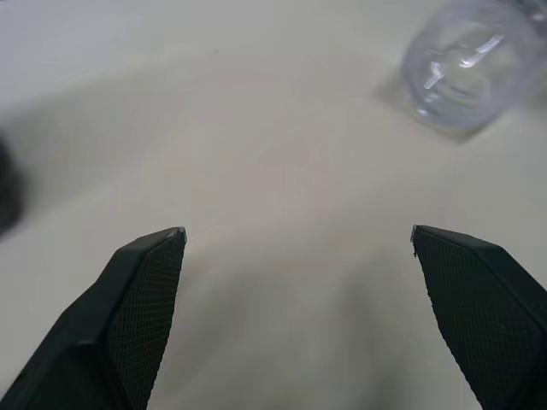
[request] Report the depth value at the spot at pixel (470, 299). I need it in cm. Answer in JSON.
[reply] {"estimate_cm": 7.3}
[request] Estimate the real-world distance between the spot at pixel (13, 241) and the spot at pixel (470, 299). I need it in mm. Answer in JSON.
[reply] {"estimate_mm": 161}
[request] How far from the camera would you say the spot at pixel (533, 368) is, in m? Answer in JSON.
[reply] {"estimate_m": 0.057}
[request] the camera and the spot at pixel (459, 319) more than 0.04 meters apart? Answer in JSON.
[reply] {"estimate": true}
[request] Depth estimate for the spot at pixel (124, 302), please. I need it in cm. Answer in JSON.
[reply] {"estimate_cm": 6.1}
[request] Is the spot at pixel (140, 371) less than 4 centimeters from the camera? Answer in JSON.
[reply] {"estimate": false}
